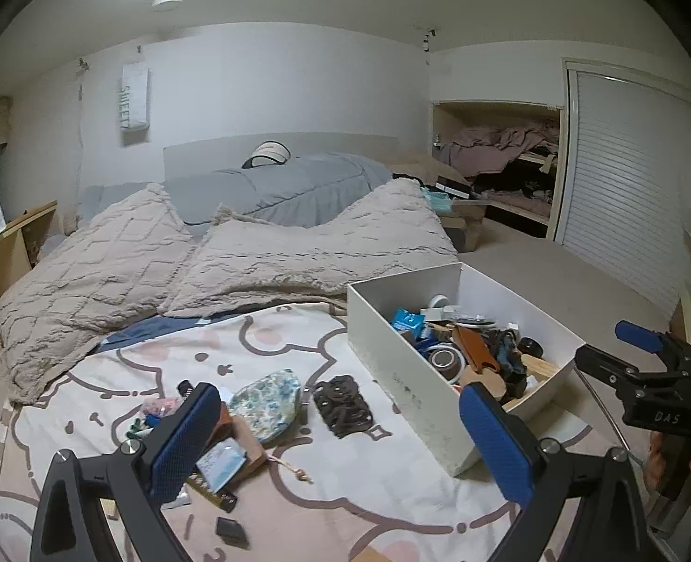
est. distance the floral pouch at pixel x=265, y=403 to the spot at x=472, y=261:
30.6in
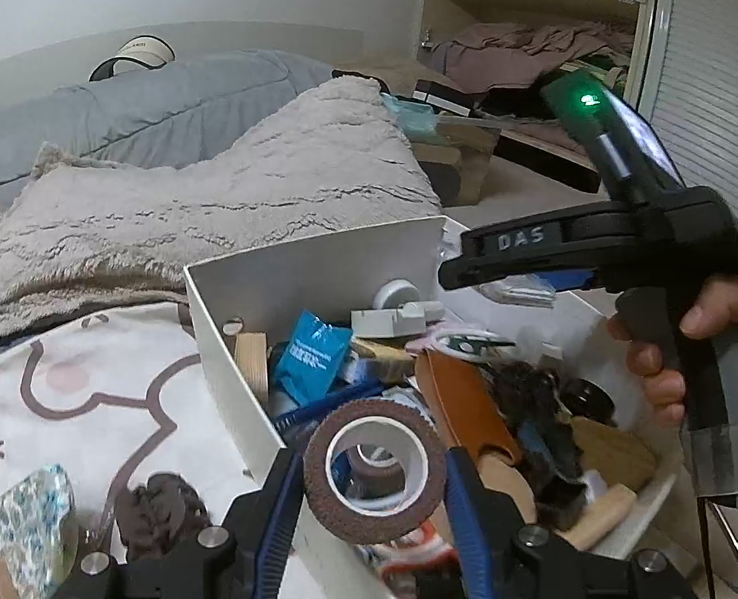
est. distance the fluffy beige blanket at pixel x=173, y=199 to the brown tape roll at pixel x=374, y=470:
16.6in
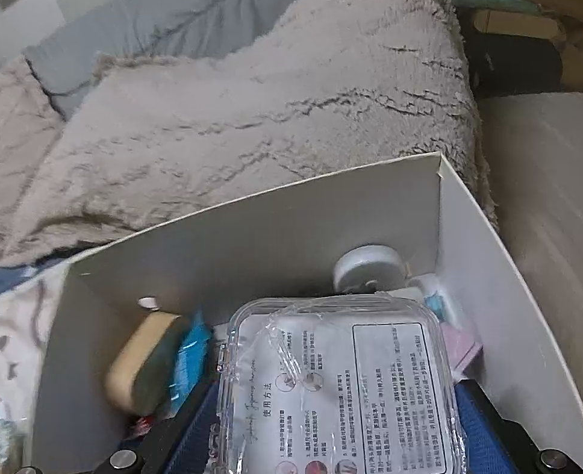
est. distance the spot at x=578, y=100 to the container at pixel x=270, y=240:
20.1in
